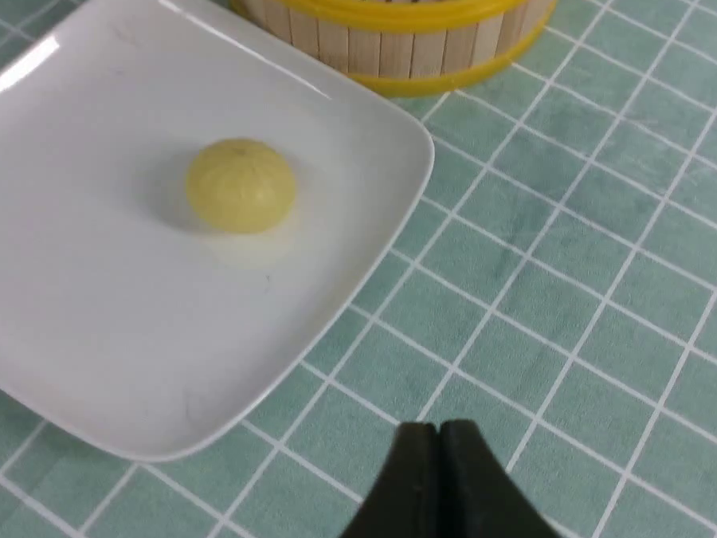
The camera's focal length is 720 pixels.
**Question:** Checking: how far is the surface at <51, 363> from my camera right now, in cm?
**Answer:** 36.5

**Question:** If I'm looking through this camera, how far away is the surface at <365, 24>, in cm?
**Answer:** 40.2

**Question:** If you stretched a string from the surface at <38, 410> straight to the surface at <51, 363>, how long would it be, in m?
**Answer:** 0.040

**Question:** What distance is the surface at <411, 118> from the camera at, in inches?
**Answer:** 16.1

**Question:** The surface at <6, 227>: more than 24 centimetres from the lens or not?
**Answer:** Yes.

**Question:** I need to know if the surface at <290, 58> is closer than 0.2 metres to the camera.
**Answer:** No.

